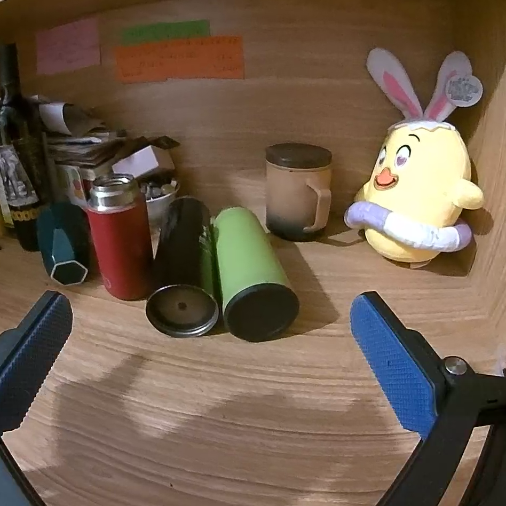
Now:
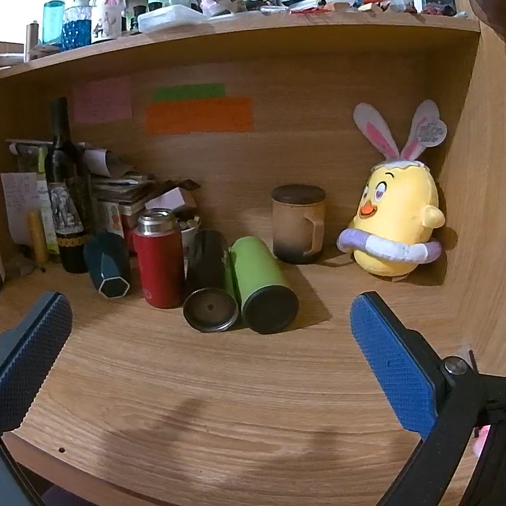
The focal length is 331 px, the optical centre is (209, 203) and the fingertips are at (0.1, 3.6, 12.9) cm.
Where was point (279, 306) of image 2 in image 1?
[273, 308]
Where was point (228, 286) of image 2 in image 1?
[205, 274]
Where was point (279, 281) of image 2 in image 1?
[273, 271]
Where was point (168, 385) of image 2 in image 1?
[124, 414]
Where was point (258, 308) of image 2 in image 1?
[245, 311]
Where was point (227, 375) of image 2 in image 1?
[203, 400]
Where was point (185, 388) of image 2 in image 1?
[145, 419]
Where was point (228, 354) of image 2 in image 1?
[204, 370]
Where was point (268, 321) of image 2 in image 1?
[257, 326]
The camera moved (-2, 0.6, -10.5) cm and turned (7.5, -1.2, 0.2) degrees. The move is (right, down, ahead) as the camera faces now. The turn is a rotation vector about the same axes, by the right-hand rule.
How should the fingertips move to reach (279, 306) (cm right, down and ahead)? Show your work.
Same point in image 1: (273, 308)
Lens distortion: small
Without the rotation = (273, 308) rotated by (-7.5, 1.2, -0.2) degrees = (284, 358)
Disparity in y = 358 − 306 = 52 px
Pixels from centre = 358 − 203 = 155 px
Depth = (focal length × move down − pixels from centre × move ahead) ÷ disparity = (331 × 0.6 − 155 × (-10.5)) ÷ 52 = (198.6 − (-1627.5)) ÷ 52 = 1826.1 ÷ 52 = 35.1 cm
Right of the camera ≈ 7.9 cm
Down from the camera ≈ 11.5 cm
From the fingertips = (right, down, depth) − fingertips = (7.9, 11.5, 35.1) − (0.1, 3.6, 12.9) = (7.8, 7.9, 22.2) cm
Is that point where the fingertips would close? no
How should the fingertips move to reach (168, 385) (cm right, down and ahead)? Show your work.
Same point in image 1: (124, 414)
Lens distortion: too large to triangulate
Depth by eye ≈ 29.4 cm
Right of the camera ≈ -4.1 cm
Down from the camera ≈ 18.3 cm
From the fingertips = (right, down, depth) − fingertips = (-4.1, 18.3, 29.4) − (0.1, 3.6, 12.9) = (-4.2, 14.7, 16.5) cm
Is that point where the fingertips would close? no
